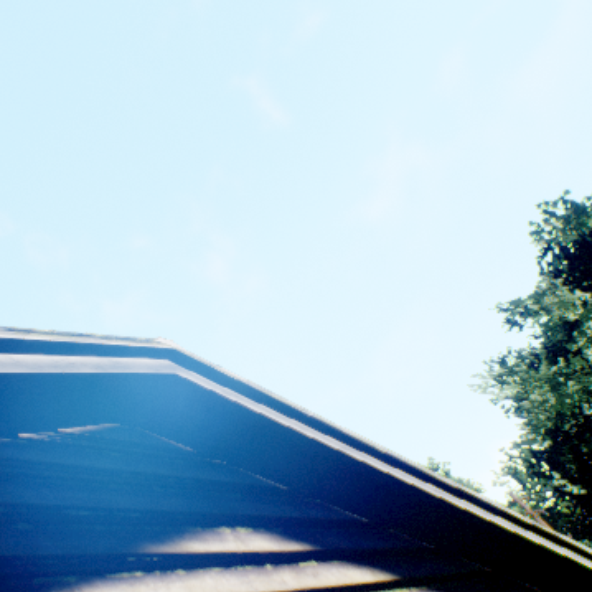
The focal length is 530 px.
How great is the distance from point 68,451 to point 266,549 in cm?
131

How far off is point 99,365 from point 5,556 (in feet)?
3.28

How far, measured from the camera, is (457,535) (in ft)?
15.4

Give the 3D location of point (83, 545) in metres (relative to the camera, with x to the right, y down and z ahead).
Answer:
(-0.95, 1.12, 2.12)

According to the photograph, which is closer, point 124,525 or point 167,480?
point 124,525

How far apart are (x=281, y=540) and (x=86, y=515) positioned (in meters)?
1.37

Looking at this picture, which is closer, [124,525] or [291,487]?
[124,525]

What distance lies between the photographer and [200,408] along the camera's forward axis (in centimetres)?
336

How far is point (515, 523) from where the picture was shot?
191 inches

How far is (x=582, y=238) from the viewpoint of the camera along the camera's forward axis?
223ft

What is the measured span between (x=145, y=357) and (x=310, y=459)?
1.56 meters

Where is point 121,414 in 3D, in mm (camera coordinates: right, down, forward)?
(-1108, 760, 3131)

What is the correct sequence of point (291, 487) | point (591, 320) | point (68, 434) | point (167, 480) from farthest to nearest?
point (591, 320) → point (291, 487) → point (167, 480) → point (68, 434)

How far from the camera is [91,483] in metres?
2.50

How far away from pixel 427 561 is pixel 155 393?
276cm

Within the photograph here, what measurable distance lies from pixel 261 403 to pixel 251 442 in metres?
0.33

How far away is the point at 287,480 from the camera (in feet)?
12.6

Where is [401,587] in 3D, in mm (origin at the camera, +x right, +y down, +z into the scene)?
(735, 2086, 3637)

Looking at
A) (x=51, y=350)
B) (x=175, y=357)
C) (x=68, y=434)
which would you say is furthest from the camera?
(x=175, y=357)

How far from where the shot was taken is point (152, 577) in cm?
222

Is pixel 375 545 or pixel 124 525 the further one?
pixel 375 545

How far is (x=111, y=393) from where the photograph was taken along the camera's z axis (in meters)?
2.91

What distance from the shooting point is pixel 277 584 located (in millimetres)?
2770
